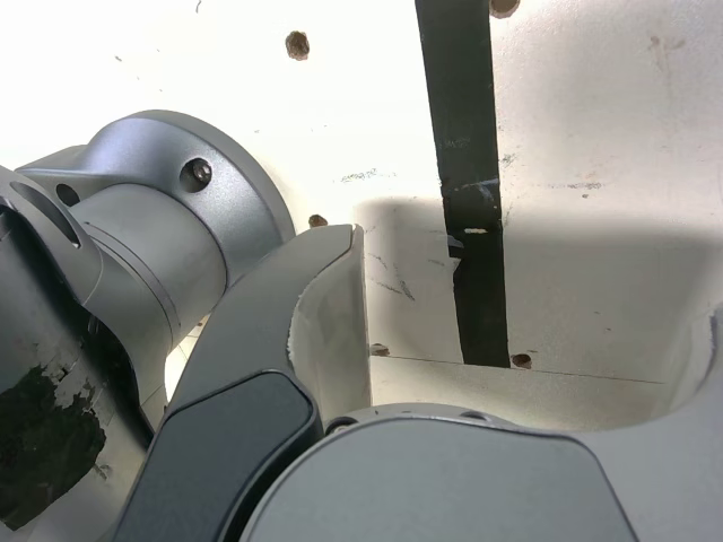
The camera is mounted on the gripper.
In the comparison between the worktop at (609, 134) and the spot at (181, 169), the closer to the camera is the worktop at (609, 134).
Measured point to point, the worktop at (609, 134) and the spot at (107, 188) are 18cm apart.
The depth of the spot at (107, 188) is 18cm.
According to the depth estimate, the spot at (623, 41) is 12cm from the camera.
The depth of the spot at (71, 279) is 12cm.
